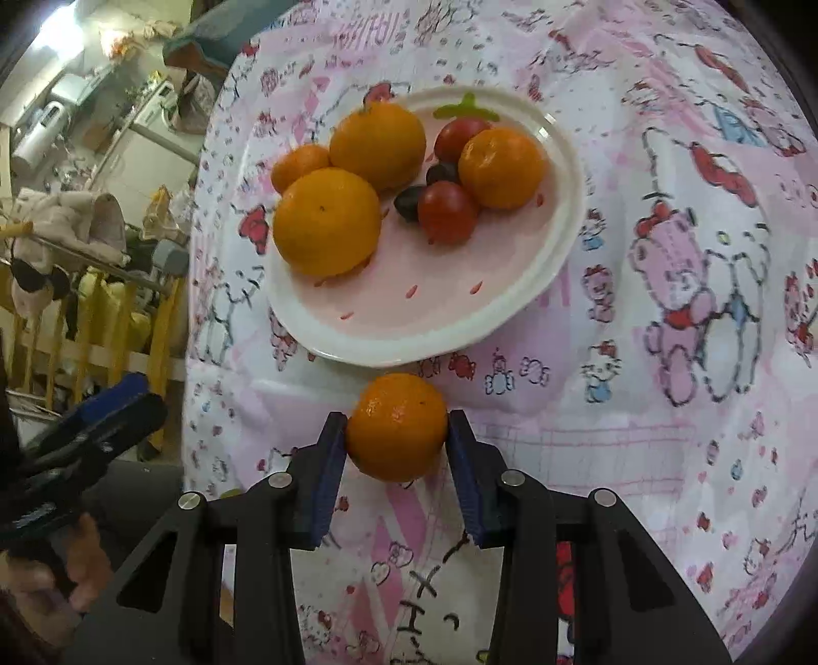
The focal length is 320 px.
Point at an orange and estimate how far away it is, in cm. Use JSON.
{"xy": [396, 426], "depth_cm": 10.3}
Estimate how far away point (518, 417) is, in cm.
12.5
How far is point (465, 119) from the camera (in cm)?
15.0
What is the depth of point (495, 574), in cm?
10.6
